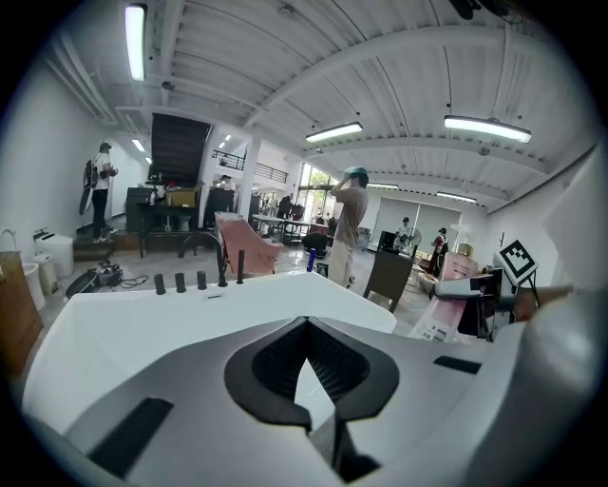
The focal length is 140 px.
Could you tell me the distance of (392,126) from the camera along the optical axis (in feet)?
6.12

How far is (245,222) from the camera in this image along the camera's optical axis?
124.4 centimetres

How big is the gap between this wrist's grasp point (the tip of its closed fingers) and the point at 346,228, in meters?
1.63

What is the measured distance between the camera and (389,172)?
3903 mm

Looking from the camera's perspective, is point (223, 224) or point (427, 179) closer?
point (223, 224)

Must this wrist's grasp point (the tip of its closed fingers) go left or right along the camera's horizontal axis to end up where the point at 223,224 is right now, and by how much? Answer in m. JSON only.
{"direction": "left", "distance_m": 0.800}

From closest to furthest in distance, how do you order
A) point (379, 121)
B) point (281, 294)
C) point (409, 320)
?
point (281, 294) → point (409, 320) → point (379, 121)

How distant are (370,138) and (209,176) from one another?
12.210 ft

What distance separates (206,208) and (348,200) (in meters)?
2.99

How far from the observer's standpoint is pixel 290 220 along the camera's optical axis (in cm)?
413.0

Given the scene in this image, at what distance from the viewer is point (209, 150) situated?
261.2 cm

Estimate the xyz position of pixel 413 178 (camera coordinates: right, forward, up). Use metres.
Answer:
(3.280, 3.443, 1.947)

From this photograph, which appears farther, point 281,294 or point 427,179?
point 427,179

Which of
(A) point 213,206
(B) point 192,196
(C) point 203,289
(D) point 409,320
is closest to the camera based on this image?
(C) point 203,289

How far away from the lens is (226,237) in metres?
1.36

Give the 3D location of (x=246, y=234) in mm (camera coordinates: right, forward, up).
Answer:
(-552, 1324, 87)

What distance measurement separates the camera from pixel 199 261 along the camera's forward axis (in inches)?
83.39

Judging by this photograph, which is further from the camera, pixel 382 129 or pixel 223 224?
pixel 382 129

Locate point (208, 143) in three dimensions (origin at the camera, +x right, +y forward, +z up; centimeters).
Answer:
(-222.8, 257.9, 235.1)

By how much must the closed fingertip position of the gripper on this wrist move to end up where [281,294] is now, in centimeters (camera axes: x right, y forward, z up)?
(-15.6, 81.3, -28.8)

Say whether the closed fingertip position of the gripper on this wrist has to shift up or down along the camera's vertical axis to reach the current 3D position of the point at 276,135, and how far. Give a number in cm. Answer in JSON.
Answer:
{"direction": "up", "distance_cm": 280.0}

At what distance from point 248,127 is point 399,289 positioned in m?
4.15

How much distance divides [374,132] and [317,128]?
1.20m

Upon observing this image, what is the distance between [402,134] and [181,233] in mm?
4606

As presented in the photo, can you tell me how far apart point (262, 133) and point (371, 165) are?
3236 millimetres

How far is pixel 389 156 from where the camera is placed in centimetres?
299.0

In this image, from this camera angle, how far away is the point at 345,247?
1692mm
